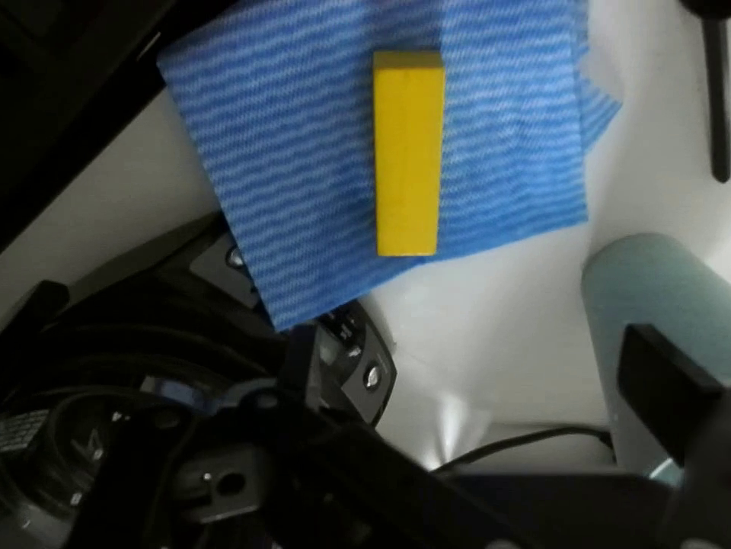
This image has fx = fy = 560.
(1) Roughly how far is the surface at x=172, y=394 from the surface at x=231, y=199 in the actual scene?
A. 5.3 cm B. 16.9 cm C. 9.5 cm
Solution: C.
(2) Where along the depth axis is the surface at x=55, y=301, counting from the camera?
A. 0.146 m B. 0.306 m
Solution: B.
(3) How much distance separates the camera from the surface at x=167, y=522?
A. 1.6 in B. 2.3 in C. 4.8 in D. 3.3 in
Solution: D.
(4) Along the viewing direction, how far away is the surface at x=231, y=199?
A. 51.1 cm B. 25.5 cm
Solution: B.
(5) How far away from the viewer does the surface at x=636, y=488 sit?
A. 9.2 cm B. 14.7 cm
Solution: A.
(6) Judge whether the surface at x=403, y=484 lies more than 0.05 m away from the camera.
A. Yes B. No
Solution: A.
